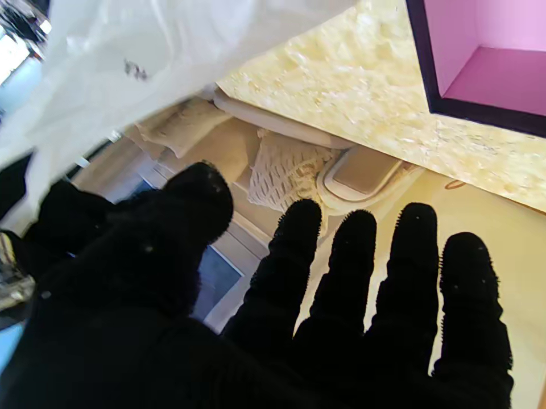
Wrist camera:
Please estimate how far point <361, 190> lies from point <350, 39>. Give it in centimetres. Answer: About 23.7 cm apart.
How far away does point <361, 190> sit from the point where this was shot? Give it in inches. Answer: 20.1 in from the camera.
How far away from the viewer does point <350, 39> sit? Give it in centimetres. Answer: Looks like 35.1 cm.
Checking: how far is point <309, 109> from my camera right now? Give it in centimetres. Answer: That's 58.7 cm.
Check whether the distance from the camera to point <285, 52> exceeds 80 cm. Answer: No
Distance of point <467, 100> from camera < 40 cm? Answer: Yes
